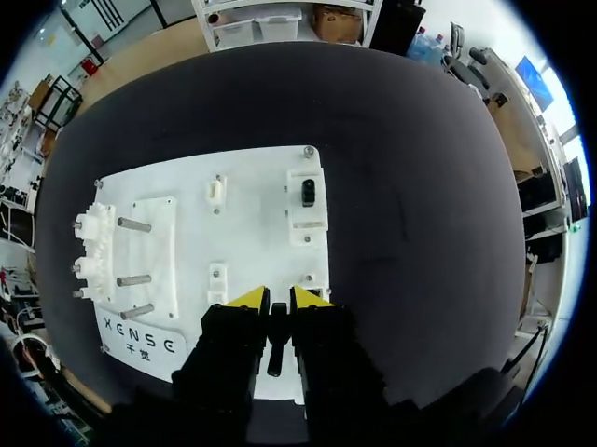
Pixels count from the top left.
In this image, the depth of the pegs at (135, 224) is roughly 13.7 centimeters.
The direct distance between the surface at (415, 341) and the pegs at (135, 224) works out to 30.3 centimeters.
The surface at (140, 336) has a depth from the camera of 14.2 centimeters.
The distance separating the surface at (353, 247) and the surface at (212, 281) is roughly 12.8 centimeters.
The surface at (140, 336) and the surface at (407, 172) are 34.7 centimeters apart.
The distance from the camera to the surface at (212, 281) is 15.6 centimeters.
The surface at (428, 307) is at a depth of 15.6 centimeters.
In camera coordinates, the surface at (196, 110) has a depth of 20.0 centimeters.
